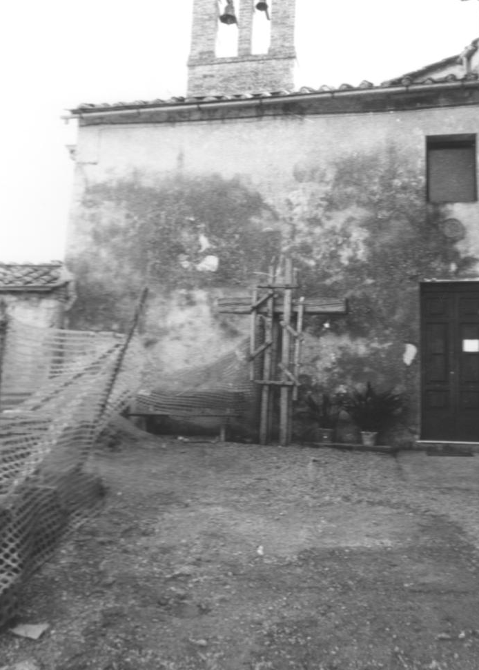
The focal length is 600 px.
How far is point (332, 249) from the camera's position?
8.63m

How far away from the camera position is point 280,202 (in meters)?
8.92

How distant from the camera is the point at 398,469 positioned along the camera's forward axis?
6.61 meters

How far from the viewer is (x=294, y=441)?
8302mm

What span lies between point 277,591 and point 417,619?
746mm

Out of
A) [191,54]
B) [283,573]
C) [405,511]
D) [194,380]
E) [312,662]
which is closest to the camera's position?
[312,662]

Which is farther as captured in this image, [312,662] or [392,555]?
[392,555]

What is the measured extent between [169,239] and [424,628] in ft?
23.7

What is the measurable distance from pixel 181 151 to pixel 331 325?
369 cm

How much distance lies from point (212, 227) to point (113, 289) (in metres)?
1.81

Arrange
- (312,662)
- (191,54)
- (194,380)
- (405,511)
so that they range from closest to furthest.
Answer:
(312,662) < (405,511) < (194,380) < (191,54)

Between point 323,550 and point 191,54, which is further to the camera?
point 191,54

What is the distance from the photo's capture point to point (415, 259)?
8.28 m

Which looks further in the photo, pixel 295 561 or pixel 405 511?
pixel 405 511

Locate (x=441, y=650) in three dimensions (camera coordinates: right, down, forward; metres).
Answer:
(0.91, 1.42, 2.72)

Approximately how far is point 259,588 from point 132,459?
3570mm

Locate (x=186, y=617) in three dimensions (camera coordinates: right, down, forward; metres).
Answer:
(-0.26, 1.40, 3.01)

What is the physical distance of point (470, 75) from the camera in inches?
330

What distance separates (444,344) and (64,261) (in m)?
5.91

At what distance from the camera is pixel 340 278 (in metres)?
8.53

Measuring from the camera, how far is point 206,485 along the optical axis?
5617 millimetres

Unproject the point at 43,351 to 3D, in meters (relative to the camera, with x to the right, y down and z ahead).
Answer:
(-1.22, 0.10, 3.77)

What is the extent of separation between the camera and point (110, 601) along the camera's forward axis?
3.12 m
